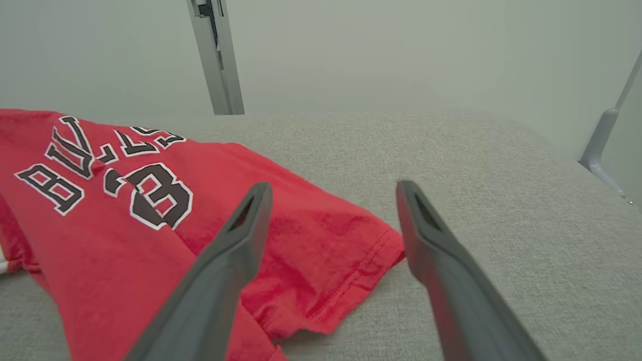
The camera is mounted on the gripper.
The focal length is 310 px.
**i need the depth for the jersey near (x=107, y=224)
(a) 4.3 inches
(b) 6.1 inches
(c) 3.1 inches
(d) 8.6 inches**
d

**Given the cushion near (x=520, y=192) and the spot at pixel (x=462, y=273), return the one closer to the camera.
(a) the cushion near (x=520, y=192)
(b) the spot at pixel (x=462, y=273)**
b

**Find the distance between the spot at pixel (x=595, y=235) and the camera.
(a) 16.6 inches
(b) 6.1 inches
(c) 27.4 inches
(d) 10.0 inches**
d

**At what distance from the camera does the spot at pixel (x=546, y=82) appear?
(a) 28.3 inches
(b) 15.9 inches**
a

